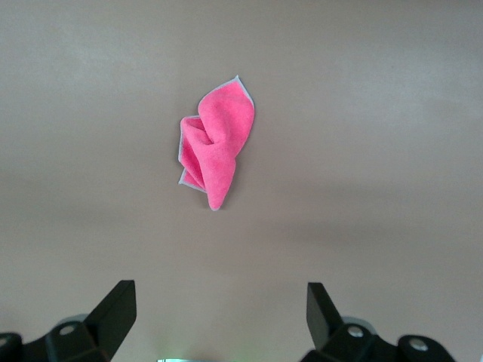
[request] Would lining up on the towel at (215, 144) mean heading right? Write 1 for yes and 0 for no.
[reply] 0
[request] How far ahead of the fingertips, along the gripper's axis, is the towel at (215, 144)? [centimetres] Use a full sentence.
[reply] For the fingertips to be even with the towel at (215, 144), the arm must advance 33.4 centimetres.
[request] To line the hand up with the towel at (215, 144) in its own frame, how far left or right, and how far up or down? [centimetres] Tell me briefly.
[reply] Shift 3.2 centimetres left and 8.4 centimetres up.
